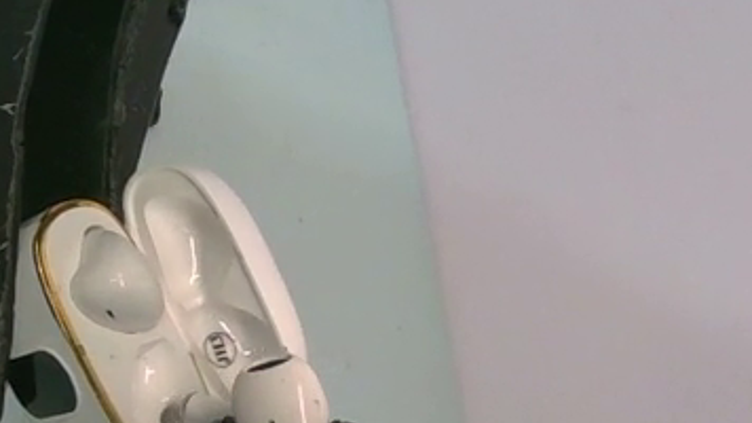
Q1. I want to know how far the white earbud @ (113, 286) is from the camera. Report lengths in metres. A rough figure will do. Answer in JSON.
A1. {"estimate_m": 0.15}

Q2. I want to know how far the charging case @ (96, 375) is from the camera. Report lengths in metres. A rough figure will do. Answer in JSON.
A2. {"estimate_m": 0.15}

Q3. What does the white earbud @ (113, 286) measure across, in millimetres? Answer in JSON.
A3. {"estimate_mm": 14}

